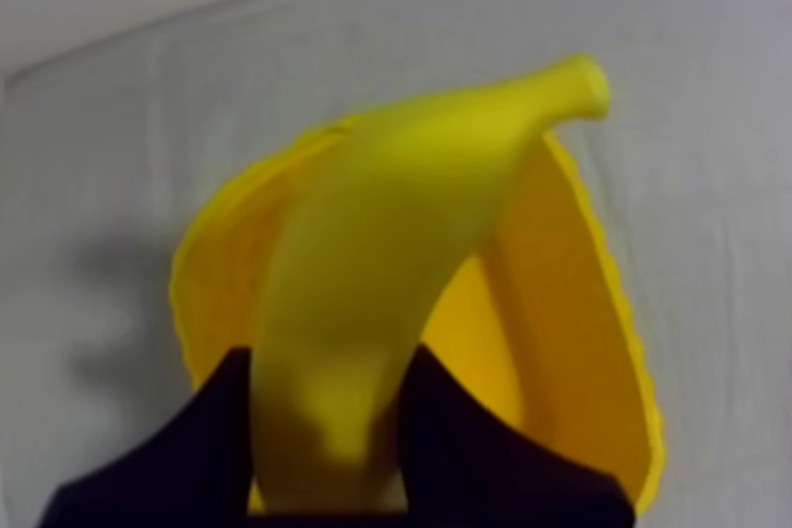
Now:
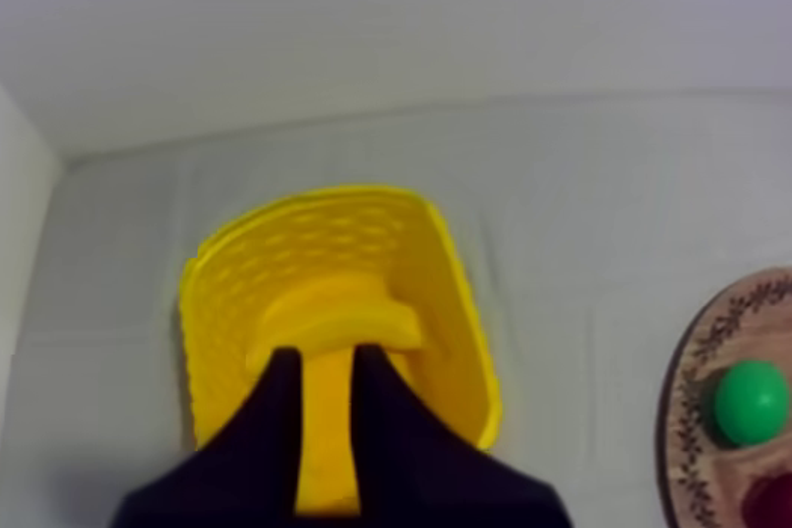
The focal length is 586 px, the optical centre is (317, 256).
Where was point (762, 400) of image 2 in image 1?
out of view
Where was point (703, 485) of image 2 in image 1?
out of view
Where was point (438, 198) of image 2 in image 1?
[518, 74]
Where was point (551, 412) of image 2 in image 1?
[684, 375]
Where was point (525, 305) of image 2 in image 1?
[649, 228]
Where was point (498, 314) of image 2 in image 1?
[616, 243]
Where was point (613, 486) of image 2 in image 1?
[748, 462]
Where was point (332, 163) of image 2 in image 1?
[361, 31]
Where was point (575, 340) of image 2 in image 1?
[711, 275]
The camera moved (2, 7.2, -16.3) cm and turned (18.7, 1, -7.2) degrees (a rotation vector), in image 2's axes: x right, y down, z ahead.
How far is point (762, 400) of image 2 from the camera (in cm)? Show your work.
Same point in image 1: out of view, so can't triangulate
Estimated depth ~ 33.5 cm
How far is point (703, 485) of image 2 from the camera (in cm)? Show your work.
Same point in image 1: out of view, so can't triangulate
Estimated depth ~ 36.1 cm
